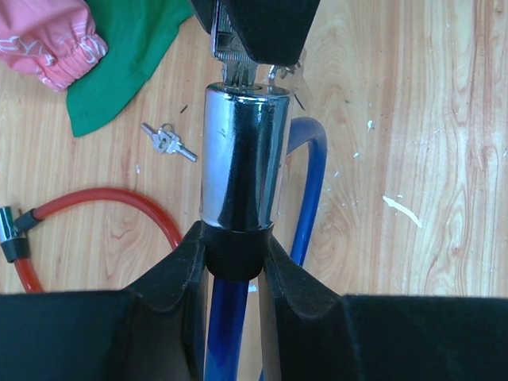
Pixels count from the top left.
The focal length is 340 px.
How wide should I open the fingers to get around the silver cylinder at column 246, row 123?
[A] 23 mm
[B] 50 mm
[A]
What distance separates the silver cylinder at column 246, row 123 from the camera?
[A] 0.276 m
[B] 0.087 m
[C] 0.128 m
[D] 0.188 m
[B]
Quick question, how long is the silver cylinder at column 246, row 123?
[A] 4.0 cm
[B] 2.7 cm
[A]
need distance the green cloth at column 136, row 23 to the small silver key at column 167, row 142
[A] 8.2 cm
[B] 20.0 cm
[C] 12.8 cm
[C]
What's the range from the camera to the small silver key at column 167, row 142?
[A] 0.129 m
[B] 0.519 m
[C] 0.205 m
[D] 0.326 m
[D]
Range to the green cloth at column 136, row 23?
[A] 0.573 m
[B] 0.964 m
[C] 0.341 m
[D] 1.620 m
[C]
